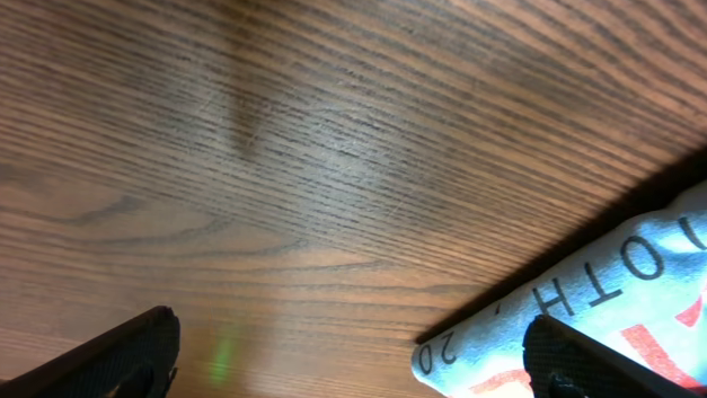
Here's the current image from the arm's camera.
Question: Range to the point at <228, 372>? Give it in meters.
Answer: 0.225 meters.

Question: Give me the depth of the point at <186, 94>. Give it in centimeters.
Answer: 10.0 centimeters.

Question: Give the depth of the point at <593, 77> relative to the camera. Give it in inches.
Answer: 3.8 inches.

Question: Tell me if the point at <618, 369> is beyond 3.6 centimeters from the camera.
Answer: Yes.

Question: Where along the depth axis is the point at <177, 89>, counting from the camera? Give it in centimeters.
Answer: 9.9 centimeters.

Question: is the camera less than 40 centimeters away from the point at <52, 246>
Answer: Yes.

